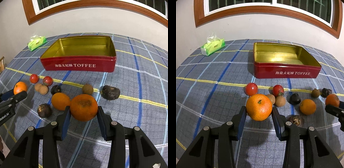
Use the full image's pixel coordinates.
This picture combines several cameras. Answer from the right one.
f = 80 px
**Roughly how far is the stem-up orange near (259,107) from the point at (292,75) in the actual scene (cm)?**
approx. 16.7 centimetres

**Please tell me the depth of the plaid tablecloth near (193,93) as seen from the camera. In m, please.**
approx. 0.183 metres

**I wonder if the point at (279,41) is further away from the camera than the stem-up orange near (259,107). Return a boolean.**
true

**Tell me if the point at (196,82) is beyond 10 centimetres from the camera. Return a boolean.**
true

